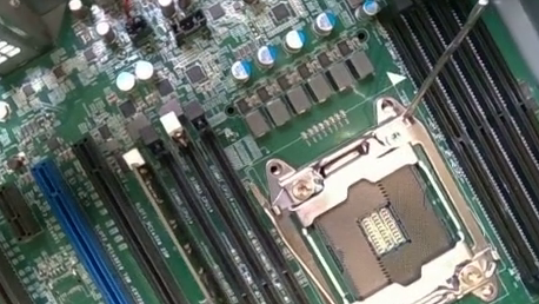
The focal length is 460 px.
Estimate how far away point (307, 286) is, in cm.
20.8
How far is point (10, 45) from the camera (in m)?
0.183
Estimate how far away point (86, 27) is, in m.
0.206
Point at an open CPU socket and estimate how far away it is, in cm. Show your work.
Location: (381, 230)
Endpoints: (304, 272), (458, 186)
Apparent size = sqrt((458 - 304)**2 + (272 - 186)**2) = 176 px
True size ~ 7.8 cm
Distance = focal length * true size / apparent size = 460 * 7.8 / 176 = 20.4 cm
